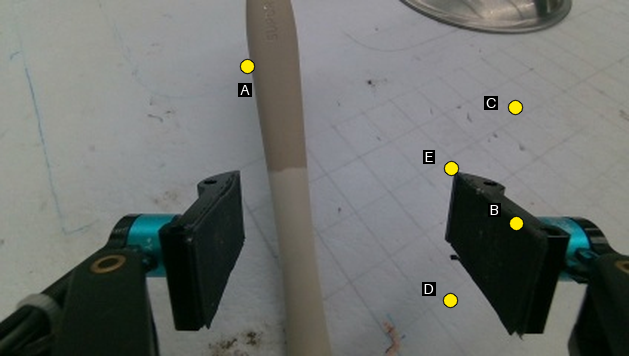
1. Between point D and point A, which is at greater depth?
point A
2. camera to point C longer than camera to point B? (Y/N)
Y
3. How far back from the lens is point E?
158 mm
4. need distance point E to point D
65 mm
